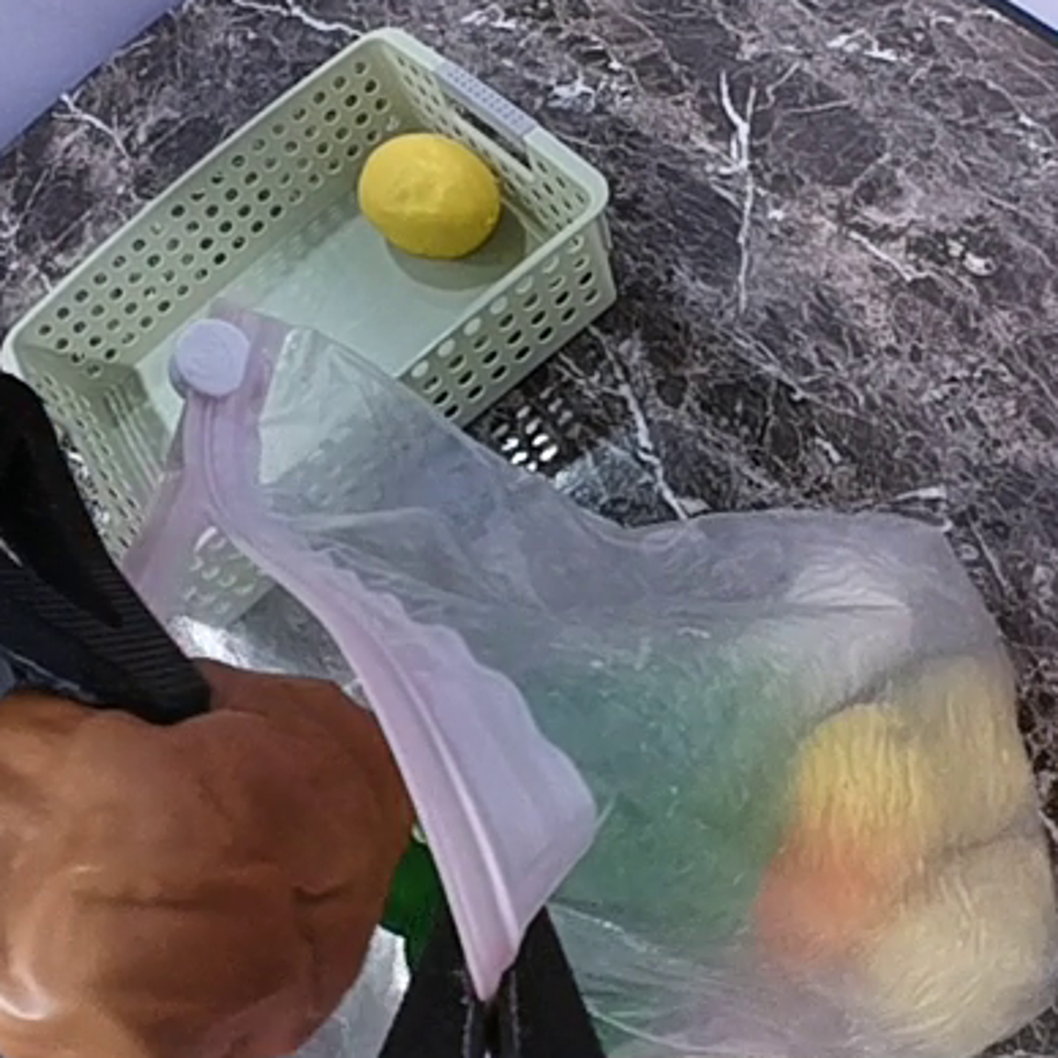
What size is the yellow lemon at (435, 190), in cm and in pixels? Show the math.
True span ≈ 6.4 cm
Endpoints: (388, 238), (473, 153)
Apparent span = √((473 - 388)² + (238 - 153)²) = 120 px
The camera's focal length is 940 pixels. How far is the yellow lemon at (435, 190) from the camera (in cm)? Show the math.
Depth = focal length × true span / apparent span = 940 × 6.4 / 120 = 50.1 cm
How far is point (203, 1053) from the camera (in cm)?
8.6
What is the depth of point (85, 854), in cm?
8.6
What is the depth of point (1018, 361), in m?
0.40
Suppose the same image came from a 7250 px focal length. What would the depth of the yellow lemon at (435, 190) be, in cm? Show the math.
Depth = focal length × true span / apparent span = 7250 × 6.4 / 120 = 386.7 cm
